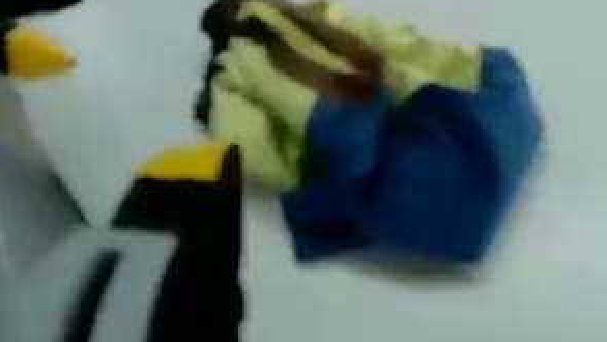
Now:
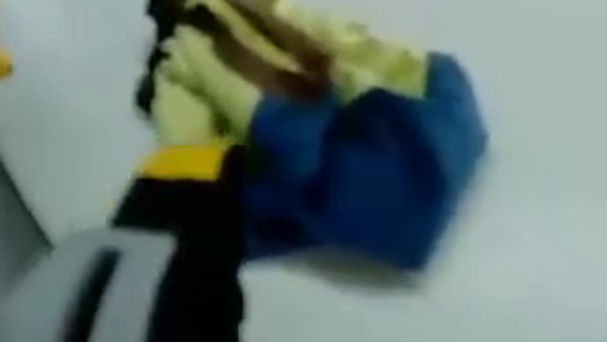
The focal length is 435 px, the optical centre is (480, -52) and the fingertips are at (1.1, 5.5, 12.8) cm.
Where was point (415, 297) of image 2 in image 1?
[471, 291]
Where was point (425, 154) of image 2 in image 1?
[480, 146]
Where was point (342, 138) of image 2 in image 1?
[396, 135]
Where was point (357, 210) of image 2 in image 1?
[411, 206]
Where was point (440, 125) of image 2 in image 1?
[494, 117]
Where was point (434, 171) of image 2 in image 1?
[489, 162]
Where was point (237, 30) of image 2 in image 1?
[290, 37]
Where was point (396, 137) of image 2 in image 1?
[449, 132]
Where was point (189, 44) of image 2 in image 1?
[244, 55]
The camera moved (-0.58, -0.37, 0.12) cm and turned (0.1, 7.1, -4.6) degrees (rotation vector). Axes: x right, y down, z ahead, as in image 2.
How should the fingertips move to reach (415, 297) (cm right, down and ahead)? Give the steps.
In image 1: (471, 291)
Lens distortion: too large to triangulate
Estimated depth ~ 14.4 cm
Right of the camera ~ -2.8 cm
Down from the camera ~ 15.3 cm
From the fingertips = (right, down, depth) - fingertips = (-2.8, 15.3, 14.4) - (1.1, 5.5, 12.8) = (-3.9, 9.8, 1.6) cm
Would the fingertips close on that exact spot? no
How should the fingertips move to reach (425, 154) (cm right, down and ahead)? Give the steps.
In image 1: (480, 146)
Lens distortion: too large to triangulate
Estimated depth ~ 18.7 cm
Right of the camera ~ -2.6 cm
Down from the camera ~ 9.7 cm
From the fingertips = (right, down, depth) - fingertips = (-2.6, 9.7, 18.7) - (1.1, 5.5, 12.8) = (-3.7, 4.2, 5.9) cm
Would the fingertips close on that exact spot? no
